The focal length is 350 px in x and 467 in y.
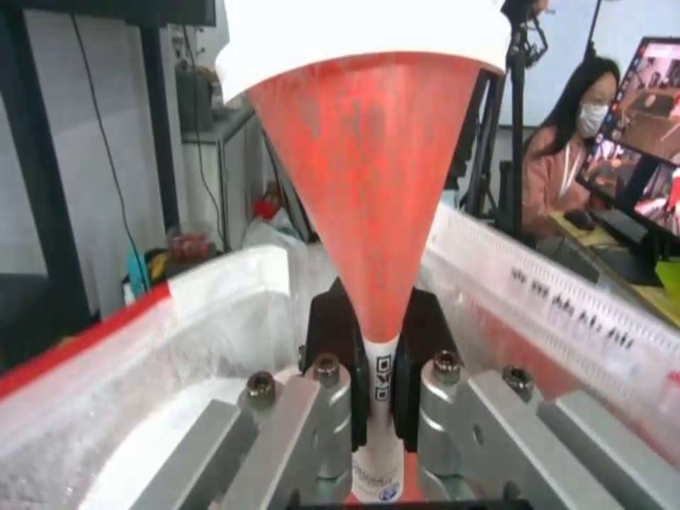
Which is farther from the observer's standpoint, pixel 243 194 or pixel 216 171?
pixel 243 194

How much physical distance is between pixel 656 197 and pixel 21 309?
145.8 centimetres

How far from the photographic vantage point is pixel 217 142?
155.3cm

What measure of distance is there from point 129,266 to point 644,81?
1.527 meters

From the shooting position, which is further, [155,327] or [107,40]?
[107,40]

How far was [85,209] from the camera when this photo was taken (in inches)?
33.58

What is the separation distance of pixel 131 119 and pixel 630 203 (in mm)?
1522

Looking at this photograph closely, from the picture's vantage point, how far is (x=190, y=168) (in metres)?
1.499

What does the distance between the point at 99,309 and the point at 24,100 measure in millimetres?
454

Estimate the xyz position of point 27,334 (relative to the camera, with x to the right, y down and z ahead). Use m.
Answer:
(-0.483, 0.087, 0.526)

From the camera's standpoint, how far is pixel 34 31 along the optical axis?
685 millimetres

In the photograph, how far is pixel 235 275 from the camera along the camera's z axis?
261 millimetres

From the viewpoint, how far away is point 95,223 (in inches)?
35.05

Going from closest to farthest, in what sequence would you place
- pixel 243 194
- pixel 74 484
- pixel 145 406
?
pixel 74 484 → pixel 145 406 → pixel 243 194

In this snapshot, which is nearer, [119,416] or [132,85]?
[119,416]

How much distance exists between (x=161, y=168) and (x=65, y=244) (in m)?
0.496

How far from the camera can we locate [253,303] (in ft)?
0.862

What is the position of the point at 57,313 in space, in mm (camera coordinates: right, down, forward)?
(-496, 71, 596)

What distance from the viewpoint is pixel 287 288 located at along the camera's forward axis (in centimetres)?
27.5

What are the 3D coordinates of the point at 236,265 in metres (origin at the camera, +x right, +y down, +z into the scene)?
(-0.081, 0.004, 0.264)

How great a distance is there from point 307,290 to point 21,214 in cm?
75.8

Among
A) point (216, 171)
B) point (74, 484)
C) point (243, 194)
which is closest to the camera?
point (74, 484)

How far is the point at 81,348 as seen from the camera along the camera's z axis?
187 millimetres
